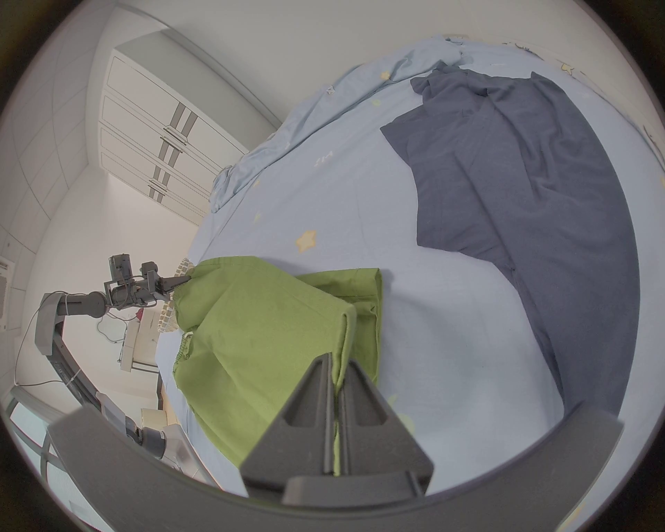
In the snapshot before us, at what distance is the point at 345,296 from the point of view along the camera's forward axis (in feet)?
0.562

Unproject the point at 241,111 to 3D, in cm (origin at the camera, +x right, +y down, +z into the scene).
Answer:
(-71.1, -120.9, 103.9)

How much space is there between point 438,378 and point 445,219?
0.134m

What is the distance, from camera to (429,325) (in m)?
0.126

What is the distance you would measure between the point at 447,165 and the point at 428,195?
0.049m

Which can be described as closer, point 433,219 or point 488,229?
point 488,229

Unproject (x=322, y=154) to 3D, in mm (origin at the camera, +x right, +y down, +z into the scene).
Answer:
(-21, -257, 375)

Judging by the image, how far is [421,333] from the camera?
0.127 m

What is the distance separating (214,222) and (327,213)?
0.810 m

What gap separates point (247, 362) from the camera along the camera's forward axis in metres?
0.181

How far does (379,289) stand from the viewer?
6.16 inches

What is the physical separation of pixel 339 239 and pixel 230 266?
0.665 feet

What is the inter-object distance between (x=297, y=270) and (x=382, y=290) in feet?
0.420

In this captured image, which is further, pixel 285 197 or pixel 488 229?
pixel 285 197

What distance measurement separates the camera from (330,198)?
27.6 cm

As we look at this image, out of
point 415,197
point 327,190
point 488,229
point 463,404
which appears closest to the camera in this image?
point 463,404

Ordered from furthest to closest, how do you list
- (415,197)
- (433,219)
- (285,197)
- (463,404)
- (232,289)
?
(285,197) > (232,289) > (415,197) > (433,219) > (463,404)

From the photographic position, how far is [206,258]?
0.594m

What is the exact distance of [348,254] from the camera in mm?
205

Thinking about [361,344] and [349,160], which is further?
[349,160]

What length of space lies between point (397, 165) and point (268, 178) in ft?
1.504

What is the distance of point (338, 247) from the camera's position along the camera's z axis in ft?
0.719

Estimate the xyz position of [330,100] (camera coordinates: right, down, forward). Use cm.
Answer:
(-0.6, -52.8, 44.8)
